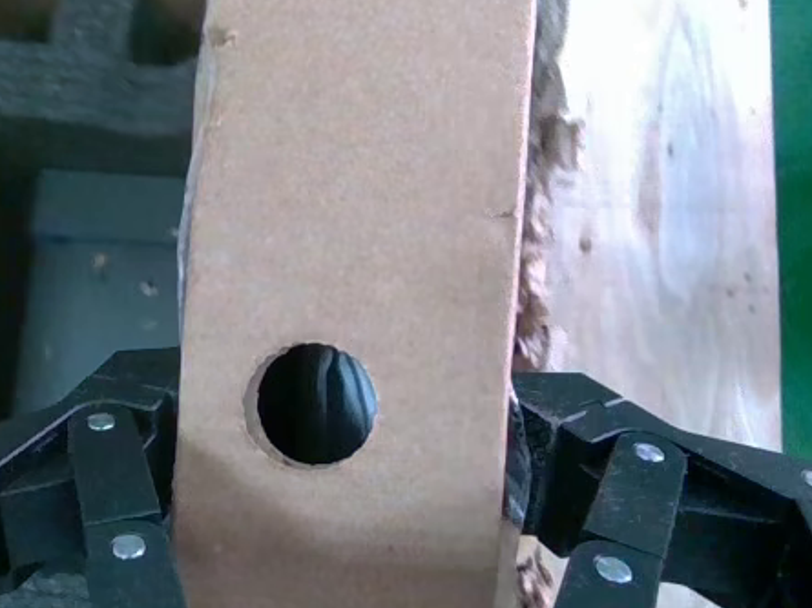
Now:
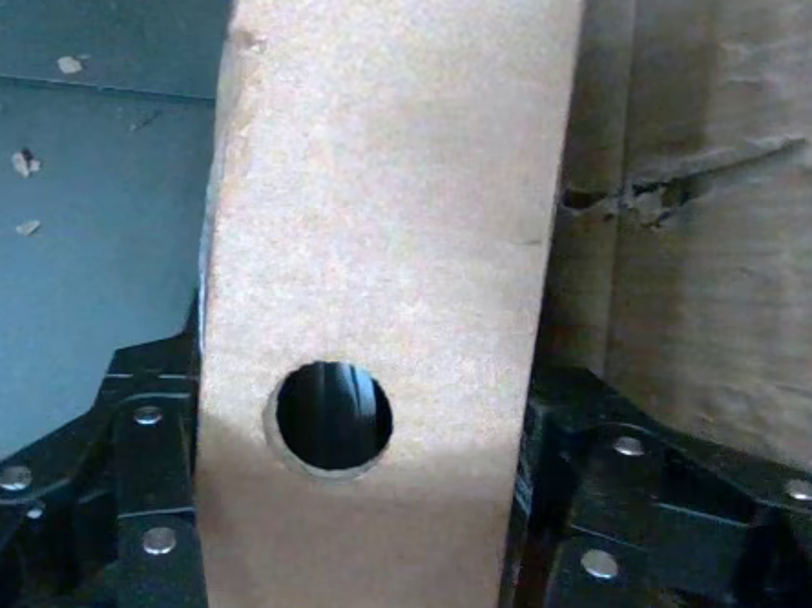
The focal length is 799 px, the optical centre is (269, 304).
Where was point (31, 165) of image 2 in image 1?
[153, 290]
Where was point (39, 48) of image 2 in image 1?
[158, 227]
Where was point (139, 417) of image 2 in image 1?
on the gripper
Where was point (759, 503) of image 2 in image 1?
on the gripper
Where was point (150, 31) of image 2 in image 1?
hidden
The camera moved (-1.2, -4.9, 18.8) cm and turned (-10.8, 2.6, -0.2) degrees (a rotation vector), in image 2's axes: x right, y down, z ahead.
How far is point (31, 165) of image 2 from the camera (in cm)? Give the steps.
In image 1: (153, 290)
Lens distortion: small
Corrected for the turn = (153, 290) rotated by (10.8, -2.6, 0.2) degrees = (113, 136)
Shift in x = 113 - 31 = 82 px
Pixels from centre = 113 - 269 = -156 px
Depth = (focal length * move right - pixels from centre * move ahead) / shift = (799 * (-1.2) - (-156) * 18.8) / 82 = (-958.8 - (-2932.8)) / 82 = 1974 / 82 = 24.1 cm
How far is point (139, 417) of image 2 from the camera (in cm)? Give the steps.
In image 1: it moves with the camera, so can't triangulate
Estimated depth ~ 11.9 cm
